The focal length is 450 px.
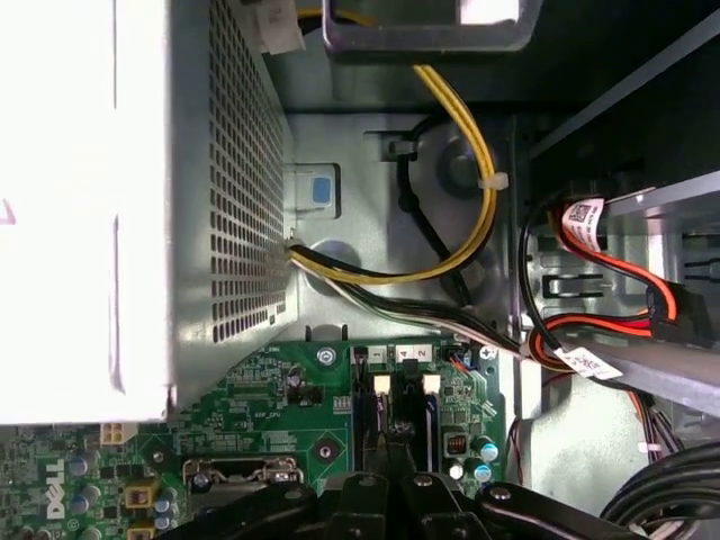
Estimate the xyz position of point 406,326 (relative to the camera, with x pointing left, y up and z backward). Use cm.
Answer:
(-2.3, -2.4, -21.1)

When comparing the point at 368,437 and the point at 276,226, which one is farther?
the point at 368,437

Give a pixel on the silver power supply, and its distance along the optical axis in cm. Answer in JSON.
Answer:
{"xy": [91, 203], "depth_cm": 6.0}

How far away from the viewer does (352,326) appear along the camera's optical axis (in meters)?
0.21

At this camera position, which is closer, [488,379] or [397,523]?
[397,523]

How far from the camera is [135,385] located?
60mm

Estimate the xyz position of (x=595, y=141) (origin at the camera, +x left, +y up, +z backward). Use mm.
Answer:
(-82, 47, -152)

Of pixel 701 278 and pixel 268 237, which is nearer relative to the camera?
pixel 268 237

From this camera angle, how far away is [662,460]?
15.7 centimetres

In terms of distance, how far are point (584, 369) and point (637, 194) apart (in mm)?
55

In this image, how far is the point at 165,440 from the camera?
0.20 m

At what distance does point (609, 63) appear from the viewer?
0.16m

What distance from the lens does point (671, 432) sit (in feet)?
0.55

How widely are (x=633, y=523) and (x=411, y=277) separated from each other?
0.12 metres

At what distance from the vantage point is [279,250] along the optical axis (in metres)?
0.16

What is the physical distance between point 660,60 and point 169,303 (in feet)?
0.46

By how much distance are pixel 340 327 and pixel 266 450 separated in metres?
0.07

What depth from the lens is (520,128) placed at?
212 mm
